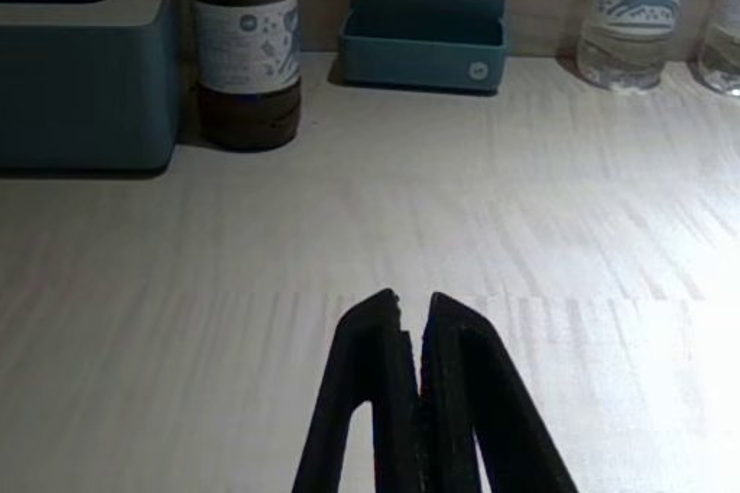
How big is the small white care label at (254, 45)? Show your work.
True size ≈ 5.8 cm
Edges: (198, 48), (297, 44)
Apparent size = √((297 - 198)² + (48 - 44)²) = 99 px
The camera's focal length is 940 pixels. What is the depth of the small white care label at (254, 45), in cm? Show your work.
Depth = focal length · true size / apparent size = 940 · 5.8 / 99 = 55.1 cm
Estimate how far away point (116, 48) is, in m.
0.506
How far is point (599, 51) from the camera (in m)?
0.671
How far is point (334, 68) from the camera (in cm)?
69.7
